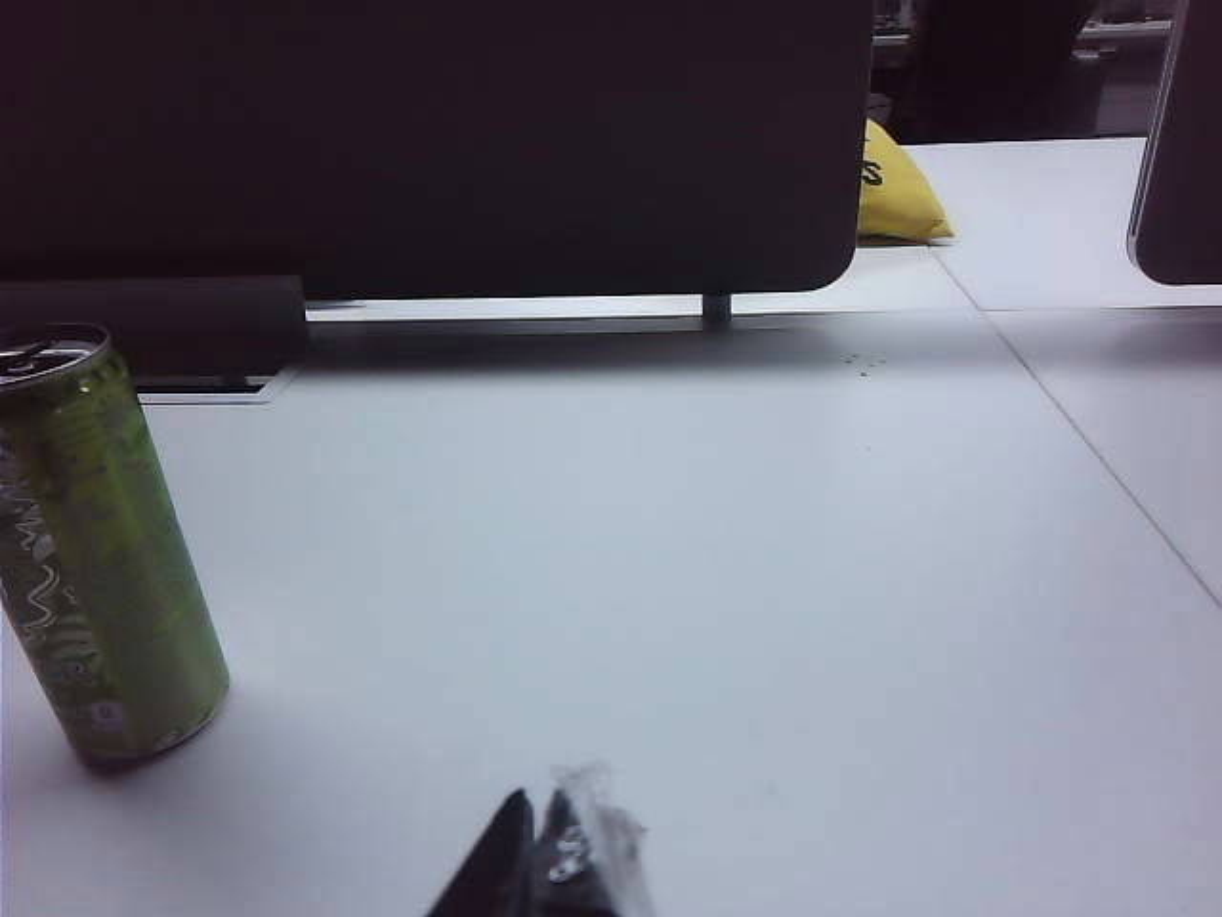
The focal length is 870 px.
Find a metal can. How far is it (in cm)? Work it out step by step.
Pixel: (100, 587)
Edge pixels: (14, 331), (153, 752)
Span in the image = √((153 − 14)² + (752 − 331)²) = 443 px
Actual span ≈ 15.0 cm
Distance from the camera = focal length × actual span / span in the image = 870 × 15.0 / 443 = 29.5 cm
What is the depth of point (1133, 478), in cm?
45.0
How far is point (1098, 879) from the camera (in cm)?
25.4
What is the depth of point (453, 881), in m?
0.265
